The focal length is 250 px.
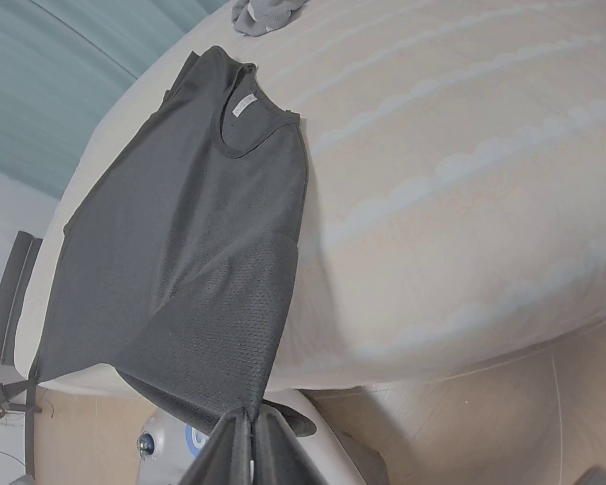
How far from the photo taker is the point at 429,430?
1.246 feet

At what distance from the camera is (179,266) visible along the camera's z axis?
191 millimetres

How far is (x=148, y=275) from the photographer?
21.4 cm

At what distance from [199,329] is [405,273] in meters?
0.118

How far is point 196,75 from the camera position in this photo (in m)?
0.351

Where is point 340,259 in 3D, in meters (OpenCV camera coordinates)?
(0.022, 0.010, 0.145)

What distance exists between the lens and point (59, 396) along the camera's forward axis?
924mm

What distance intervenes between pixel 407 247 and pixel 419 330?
43 millimetres

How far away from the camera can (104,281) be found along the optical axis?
0.255 m

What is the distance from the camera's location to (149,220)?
0.829 ft

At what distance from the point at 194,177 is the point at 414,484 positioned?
617mm

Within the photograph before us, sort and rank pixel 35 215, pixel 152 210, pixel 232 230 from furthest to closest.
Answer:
pixel 35 215
pixel 152 210
pixel 232 230

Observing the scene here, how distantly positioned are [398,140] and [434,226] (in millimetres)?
66

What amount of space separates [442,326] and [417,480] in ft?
1.544

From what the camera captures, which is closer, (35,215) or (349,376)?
(349,376)

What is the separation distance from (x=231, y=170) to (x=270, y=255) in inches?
4.55

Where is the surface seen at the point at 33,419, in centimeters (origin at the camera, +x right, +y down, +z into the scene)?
(-222.6, 145.2, 95.7)

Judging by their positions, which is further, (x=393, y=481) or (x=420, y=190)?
(x=393, y=481)

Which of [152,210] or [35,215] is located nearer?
[152,210]

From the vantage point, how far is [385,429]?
409 mm

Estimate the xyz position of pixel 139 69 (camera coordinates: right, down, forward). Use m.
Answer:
(-0.960, -1.170, 1.229)

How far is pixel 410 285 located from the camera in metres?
0.128

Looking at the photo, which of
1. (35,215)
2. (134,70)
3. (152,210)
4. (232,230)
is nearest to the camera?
(232,230)
